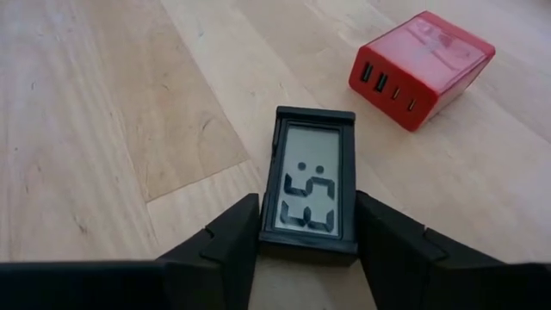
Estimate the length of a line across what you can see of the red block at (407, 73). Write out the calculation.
Physical span ≈ 6.0 cm
Edges: (379, 108), (451, 23)
Span in pixels = √((451 − 379)² + (108 − 23)²) = 111 px
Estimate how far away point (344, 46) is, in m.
0.178
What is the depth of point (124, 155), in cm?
12.3
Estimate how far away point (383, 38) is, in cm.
14.0
